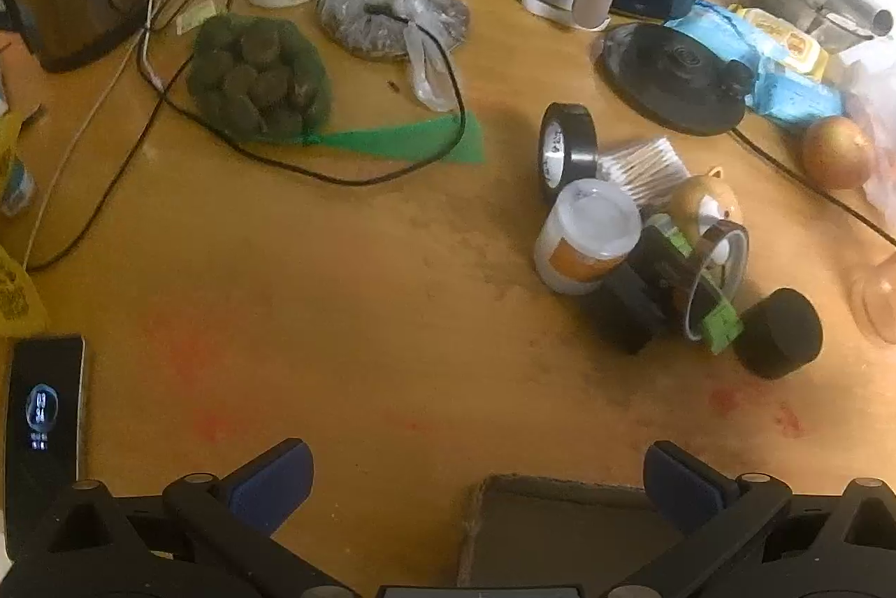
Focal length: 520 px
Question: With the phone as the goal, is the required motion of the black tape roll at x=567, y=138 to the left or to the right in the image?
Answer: left

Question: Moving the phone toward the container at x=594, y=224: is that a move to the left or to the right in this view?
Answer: right

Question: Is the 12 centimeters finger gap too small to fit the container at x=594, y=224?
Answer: no

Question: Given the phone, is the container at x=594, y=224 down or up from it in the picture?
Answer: up

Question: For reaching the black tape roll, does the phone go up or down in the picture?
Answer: up

